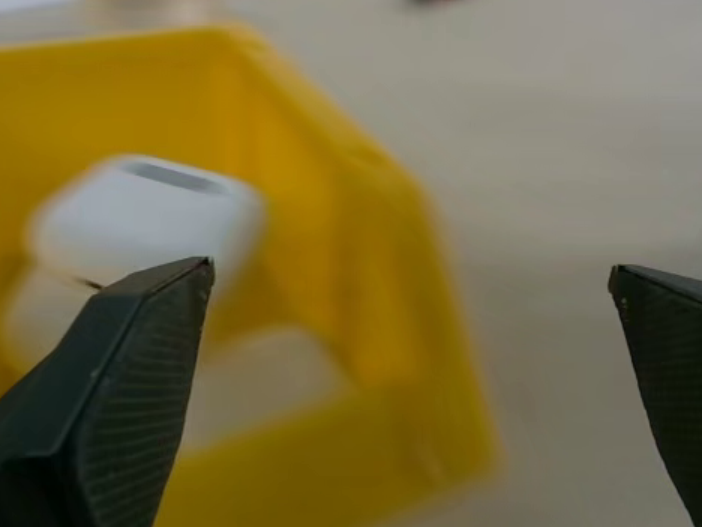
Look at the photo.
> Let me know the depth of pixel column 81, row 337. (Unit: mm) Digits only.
70
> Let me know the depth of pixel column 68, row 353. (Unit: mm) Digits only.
68
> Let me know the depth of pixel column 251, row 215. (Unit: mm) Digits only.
171
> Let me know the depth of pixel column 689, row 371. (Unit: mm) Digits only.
76
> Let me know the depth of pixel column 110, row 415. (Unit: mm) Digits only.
64
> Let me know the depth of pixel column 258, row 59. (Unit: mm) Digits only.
209
